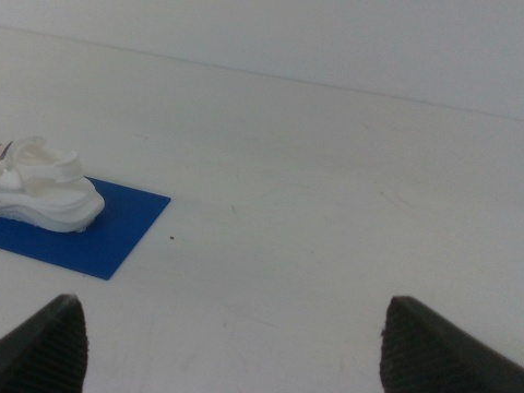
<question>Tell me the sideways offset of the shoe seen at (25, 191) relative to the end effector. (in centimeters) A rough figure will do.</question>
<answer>13 centimeters to the left.</answer>
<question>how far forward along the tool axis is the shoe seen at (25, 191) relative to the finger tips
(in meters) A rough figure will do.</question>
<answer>0.22 meters.</answer>
